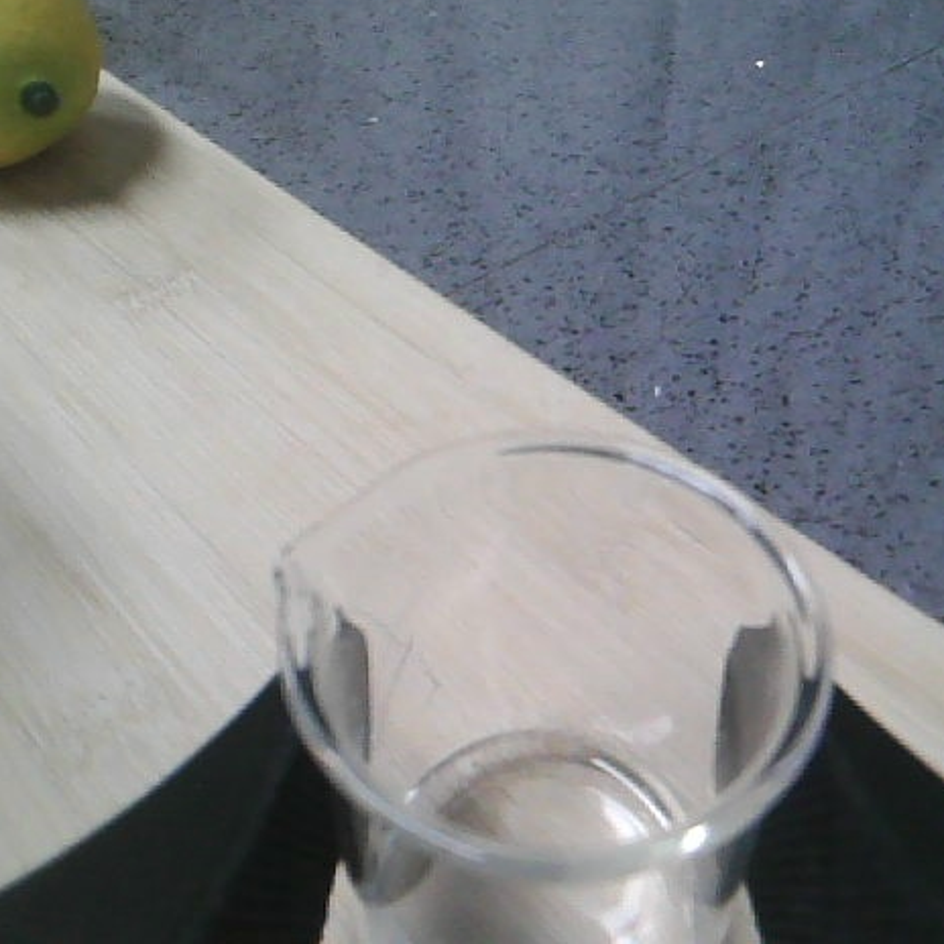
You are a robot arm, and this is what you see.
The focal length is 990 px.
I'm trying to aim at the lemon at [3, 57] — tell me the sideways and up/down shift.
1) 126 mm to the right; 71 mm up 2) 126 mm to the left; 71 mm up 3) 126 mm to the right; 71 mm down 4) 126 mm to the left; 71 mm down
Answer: 2
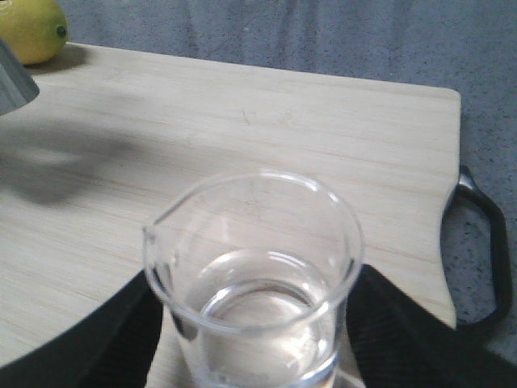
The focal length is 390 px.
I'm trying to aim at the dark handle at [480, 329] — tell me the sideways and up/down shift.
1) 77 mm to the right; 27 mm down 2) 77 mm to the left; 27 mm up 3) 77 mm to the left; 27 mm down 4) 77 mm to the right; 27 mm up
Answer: 1
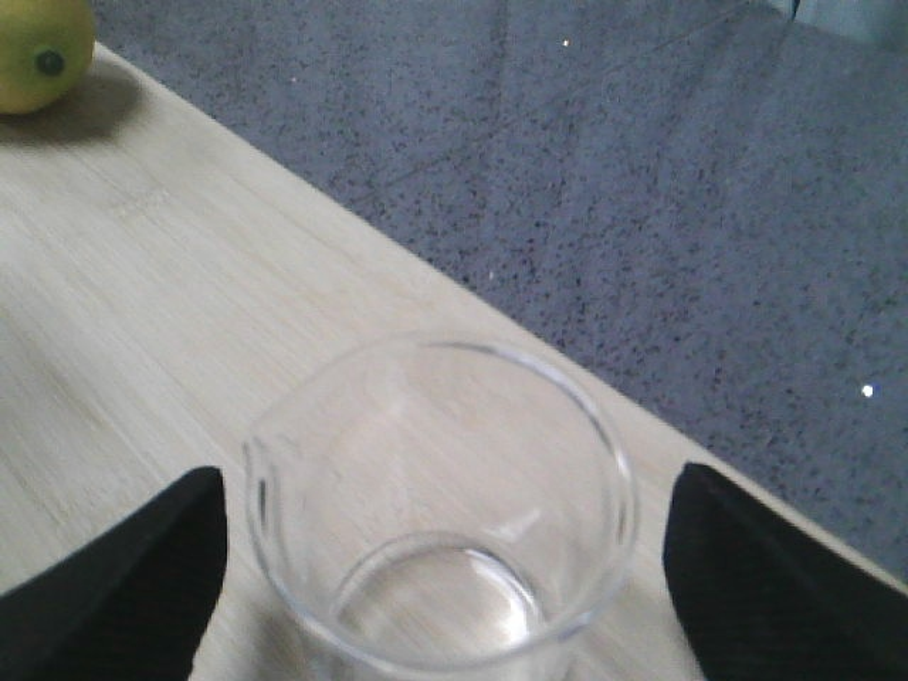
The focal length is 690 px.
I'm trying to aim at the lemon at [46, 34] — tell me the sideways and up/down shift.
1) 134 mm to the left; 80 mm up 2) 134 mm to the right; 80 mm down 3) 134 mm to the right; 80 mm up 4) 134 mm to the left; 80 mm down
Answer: 1
